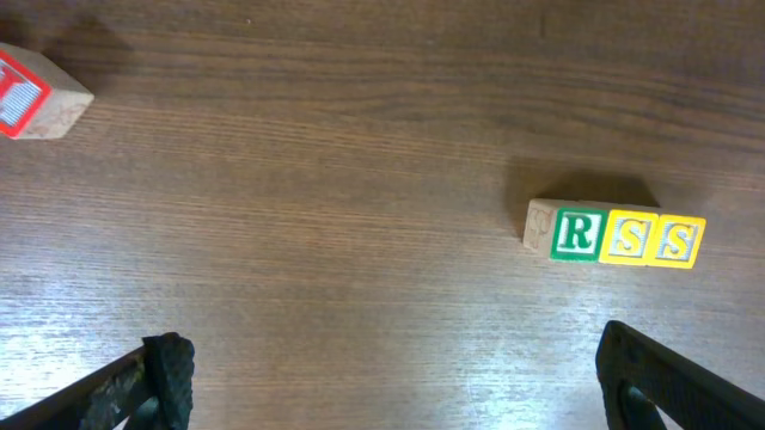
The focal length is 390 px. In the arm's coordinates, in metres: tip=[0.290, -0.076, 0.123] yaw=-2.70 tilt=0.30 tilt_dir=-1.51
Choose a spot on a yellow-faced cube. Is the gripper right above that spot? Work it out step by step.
Yellow-faced cube: at (678, 233)
Spot straight below the gripper: (355, 232)
Gap right in the picture ≈ 0.181 m
Gap up in the picture ≈ 0.003 m
Picture right, in the arm's axes = (cos(yaw), sin(yaw)) = (cos(-2.70), sin(-2.70)) = (-0.904, -0.427)
Picture up, in the arm's axes = (-sin(yaw), cos(yaw)) = (0.427, -0.904)
Move = gap right × picture right + gap up × picture up = 0.181 × (-0.904, -0.427) + 0.003 × (0.427, -0.904) = (-0.162, -0.080) m
New position = tip + move = (0.290, -0.076) + (-0.162, -0.080) = (0.128, -0.156) m
Length of the move = √((-0.162)² + (-0.080)²) = 0.181 m
Lined up (within 0.02 m)? 0.181 ≥ 0.02, so no
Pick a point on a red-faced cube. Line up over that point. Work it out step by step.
Red-faced cube: at (46, 99)
Spot straight below the gripper: (355, 232)
Gap right in the picture ≈ -0.134 m
Gap up in the picture ≈ 0.069 m
Picture right, in the arm's axes = (cos(yaw), sin(yaw)) = (cos(-2.70), sin(-2.70)) = (-0.904, -0.427)
Picture up, in the arm's axes = (-sin(yaw), cos(yaw)) = (0.427, -0.904)
Move = gap right × picture right + gap up × picture up = -0.134 × (-0.904, -0.427) + 0.069 × (0.427, -0.904) = (0.151, -0.005) m
New position = tip + move = (0.290, -0.076) + (0.151, -0.005) = (0.441, -0.081) m
Length of the move = √(0.151² + (-0.005)²) = 0.151 m
Lined up before the move (within 0.02 m)? 0.151 ≥ 0.02, so no
